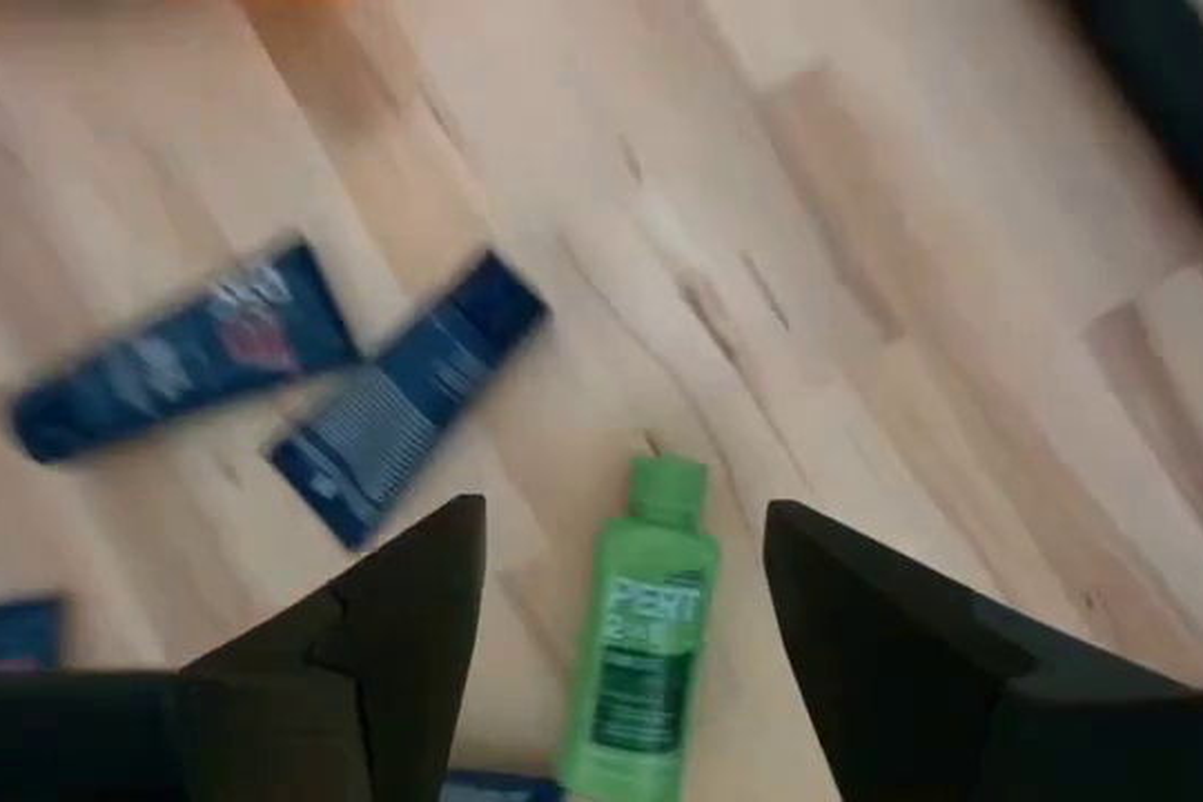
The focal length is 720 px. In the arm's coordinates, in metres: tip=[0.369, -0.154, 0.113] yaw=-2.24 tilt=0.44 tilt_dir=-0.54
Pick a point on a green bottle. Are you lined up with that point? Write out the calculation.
Green bottle: at (629, 667)
Spot straight below the gripper: (612, 488)
Offset right in the image ≈ 0.004 m
Offset up in the image ≈ -0.049 m
Image right, in the arm's axes = (cos(yaw), sin(yaw)) = (cos(-2.24), sin(-2.24)) = (-0.620, -0.784)
Image up, in the arm's axes = (-sin(yaw), cos(yaw)) = (0.784, -0.620)
Move = offset right × image right + offset up × image up = 0.004 × (-0.620, -0.784) + (-0.049) × (0.784, -0.620) = (-0.041, 0.027) m
Target = tip + move = (0.369, -0.154) + (-0.041, 0.027) = (0.328, -0.127) m
Distance to move = √((-0.041)² + 0.027²) = 0.049 m
Lined up (within 0.02 m)? 0.049 ≥ 0.02, so no
